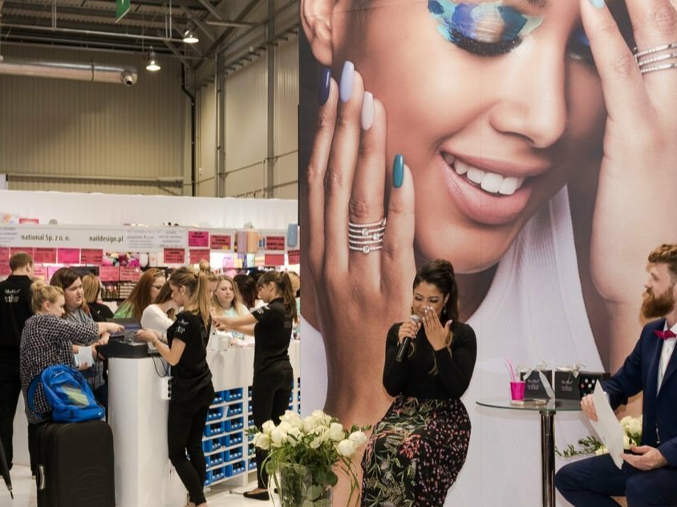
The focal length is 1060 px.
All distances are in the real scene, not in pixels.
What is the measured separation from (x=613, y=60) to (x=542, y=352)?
4.40 feet

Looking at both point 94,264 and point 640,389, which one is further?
point 94,264

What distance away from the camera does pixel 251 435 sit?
7278mm

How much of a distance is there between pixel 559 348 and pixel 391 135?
50.2 inches

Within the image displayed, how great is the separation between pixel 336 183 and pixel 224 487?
2847 mm

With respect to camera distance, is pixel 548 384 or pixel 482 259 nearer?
pixel 548 384

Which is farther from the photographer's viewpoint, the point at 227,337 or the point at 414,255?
the point at 227,337

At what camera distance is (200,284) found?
6170 millimetres

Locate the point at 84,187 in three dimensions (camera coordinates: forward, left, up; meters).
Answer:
(21.57, 5.25, 1.38)

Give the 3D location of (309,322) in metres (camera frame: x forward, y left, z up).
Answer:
(5.36, 0.15, -0.35)

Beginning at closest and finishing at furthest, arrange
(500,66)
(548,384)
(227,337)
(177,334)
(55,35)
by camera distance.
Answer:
(548,384) < (500,66) < (177,334) < (227,337) < (55,35)

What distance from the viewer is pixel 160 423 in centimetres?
610

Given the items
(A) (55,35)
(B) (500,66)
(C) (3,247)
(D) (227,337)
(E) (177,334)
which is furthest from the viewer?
(A) (55,35)

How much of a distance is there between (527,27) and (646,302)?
140 centimetres

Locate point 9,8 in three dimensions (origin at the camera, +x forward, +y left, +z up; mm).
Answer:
(18641, 5940, 4428)

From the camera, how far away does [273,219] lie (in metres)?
15.4

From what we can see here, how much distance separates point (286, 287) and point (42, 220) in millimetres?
7079

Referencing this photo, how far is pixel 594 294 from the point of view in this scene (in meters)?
4.80

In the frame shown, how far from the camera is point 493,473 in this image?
4.97m

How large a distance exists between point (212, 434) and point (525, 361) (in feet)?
8.90

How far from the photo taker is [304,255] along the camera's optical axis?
5407 millimetres

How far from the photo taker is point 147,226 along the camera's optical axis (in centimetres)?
1345

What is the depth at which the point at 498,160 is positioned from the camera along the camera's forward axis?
498cm
